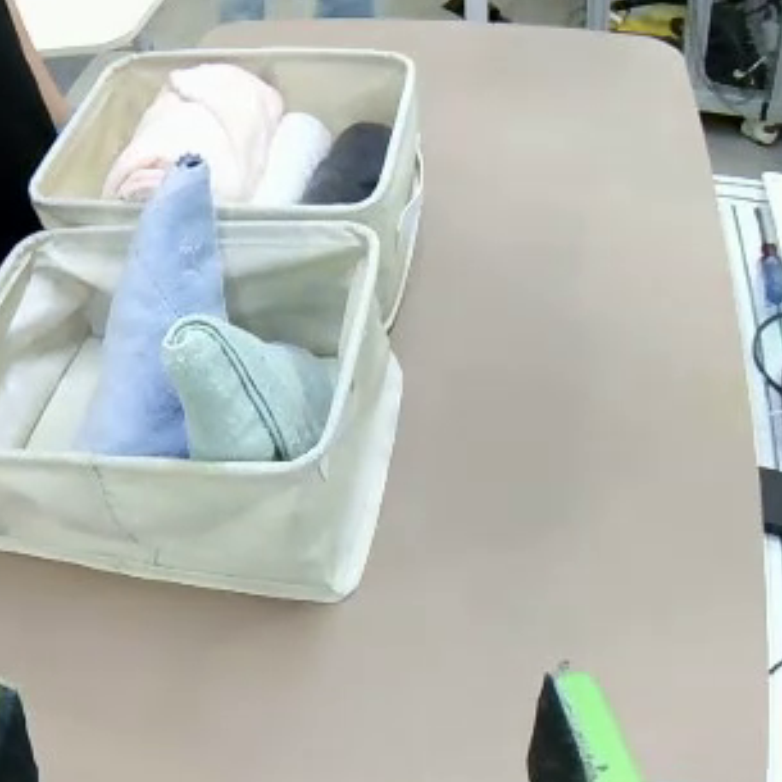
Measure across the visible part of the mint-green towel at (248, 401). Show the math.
Physical size ≈ 7.1 cm
Opposite edges: (248, 332), (248, 460)
Size in the image = 460 - 332 = 128 px
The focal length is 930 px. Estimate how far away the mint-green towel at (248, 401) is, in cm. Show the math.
Depth = focal length * physical size / size in the image = 930 * 7.1 / 128 = 51.6 cm
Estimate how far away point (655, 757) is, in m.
0.490
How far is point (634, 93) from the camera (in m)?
0.908
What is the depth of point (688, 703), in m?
0.506
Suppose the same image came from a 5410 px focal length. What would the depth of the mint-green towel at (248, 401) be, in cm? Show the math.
Depth = focal length * physical size / size in the image = 5410 * 7.1 / 128 = 300.1 cm
